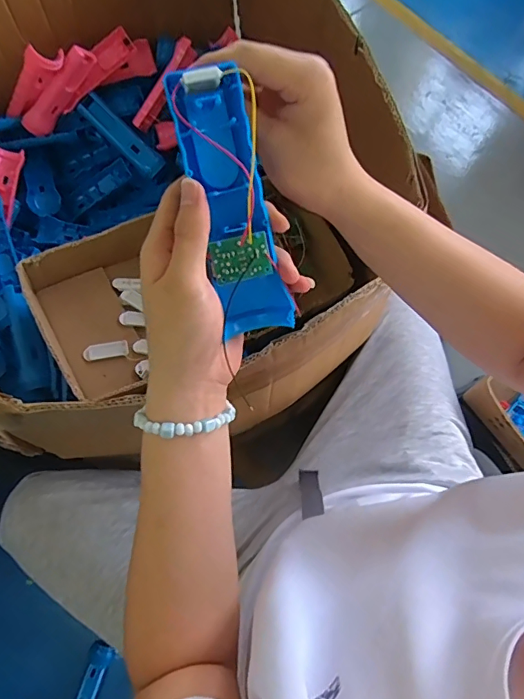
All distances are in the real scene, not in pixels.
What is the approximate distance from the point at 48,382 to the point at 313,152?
51.0 cm

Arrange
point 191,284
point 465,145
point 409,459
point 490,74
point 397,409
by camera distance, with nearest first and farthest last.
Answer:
point 191,284 < point 409,459 < point 397,409 < point 465,145 < point 490,74

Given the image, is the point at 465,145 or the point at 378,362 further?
the point at 465,145

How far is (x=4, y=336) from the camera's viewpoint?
2.172 feet

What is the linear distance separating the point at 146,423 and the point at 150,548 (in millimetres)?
86

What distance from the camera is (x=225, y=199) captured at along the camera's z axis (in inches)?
11.02

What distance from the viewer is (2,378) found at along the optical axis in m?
0.640

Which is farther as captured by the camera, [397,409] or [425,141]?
[425,141]

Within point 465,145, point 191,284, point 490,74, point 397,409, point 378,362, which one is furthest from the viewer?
point 490,74

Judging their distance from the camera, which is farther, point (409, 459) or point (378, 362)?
point (378, 362)

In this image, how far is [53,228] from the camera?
0.754 metres

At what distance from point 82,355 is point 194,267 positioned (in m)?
0.425

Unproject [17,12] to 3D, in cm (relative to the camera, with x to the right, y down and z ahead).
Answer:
(-35.5, -49.0, 67.9)

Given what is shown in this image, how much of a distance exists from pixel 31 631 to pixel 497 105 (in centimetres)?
201.1

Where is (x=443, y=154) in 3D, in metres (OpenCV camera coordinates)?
(0.600, -0.645, 1.545)

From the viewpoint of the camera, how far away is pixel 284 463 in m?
1.028

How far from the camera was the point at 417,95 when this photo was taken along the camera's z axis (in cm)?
163.5

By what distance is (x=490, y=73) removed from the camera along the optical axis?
5.495ft

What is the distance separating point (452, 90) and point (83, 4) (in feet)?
4.526

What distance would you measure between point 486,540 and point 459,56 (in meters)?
1.955

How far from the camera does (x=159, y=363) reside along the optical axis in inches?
10.92

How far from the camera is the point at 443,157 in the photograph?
5.085 feet

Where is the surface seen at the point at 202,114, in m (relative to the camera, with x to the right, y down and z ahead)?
(-0.034, -0.134, 0.265)
